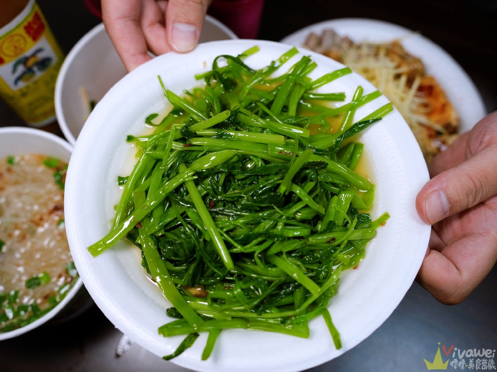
From the camera's viewpoint, is the green leafy vegetable at pixel (x=250, y=201) closer in than the bowl rim at pixel (x=77, y=53)? (Y/N)
Y
Which object has the greater depth, point (x=448, y=229) or point (x=330, y=7)? Answer in a sentence.
Of point (x=448, y=229) and point (x=330, y=7), the one with the larger depth is point (x=330, y=7).
From the camera, how far is point (x=244, y=258)? (Unit: cm) Answer in a sentence.
The estimated depth of point (x=244, y=258) from the camera is 22 cm.
How far into the scene is point (x=151, y=233), counting from the camera? (Unit: cm) Answer in a sentence.
The range from the camera to point (x=151, y=233) is 22 cm.
Let me check the distance from the green leafy vegetable at pixel (x=250, y=201) to the bowl rim at pixel (x=77, y=53). (Unit: cm) Answer in a sentence.
The distance from the green leafy vegetable at pixel (x=250, y=201) to the bowl rim at pixel (x=77, y=53) is 19 cm.
